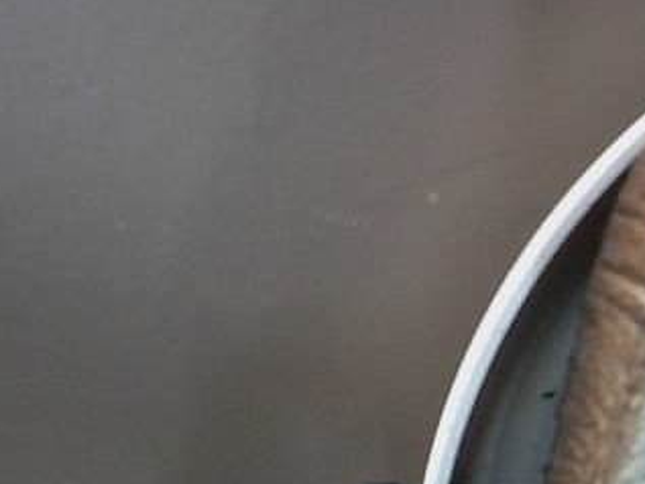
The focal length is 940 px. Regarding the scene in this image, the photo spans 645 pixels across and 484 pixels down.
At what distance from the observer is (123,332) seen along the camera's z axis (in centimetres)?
16.6

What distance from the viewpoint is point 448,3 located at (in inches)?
5.99

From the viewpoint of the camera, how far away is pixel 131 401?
0.170 meters

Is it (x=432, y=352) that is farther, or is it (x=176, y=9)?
(x=432, y=352)

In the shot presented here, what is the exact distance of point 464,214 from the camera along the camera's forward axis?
16.3 centimetres

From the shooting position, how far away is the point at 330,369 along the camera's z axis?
17.0 centimetres

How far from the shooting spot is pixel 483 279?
0.548ft

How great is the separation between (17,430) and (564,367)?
9.6cm

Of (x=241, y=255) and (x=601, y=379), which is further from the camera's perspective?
(x=241, y=255)

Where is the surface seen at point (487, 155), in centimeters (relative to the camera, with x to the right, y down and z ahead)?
(2.8, -1.5, 16.0)

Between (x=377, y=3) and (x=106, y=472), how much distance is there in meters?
0.096

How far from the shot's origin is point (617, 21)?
6.09 inches

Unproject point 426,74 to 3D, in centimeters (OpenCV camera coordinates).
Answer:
(1.7, -2.8, 15.5)

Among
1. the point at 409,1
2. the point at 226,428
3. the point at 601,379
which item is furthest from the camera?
the point at 226,428

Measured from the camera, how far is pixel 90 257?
0.161 meters

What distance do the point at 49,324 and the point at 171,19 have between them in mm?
56

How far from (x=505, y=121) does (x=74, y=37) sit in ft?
0.236

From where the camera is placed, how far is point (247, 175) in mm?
159

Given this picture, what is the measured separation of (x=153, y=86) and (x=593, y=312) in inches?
3.04

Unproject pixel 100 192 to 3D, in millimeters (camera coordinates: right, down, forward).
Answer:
(-37, -8, 158)

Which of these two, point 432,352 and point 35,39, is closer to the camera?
point 35,39

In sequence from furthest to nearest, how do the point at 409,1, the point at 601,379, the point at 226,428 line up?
1. the point at 226,428
2. the point at 409,1
3. the point at 601,379

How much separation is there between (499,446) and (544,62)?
6.4cm
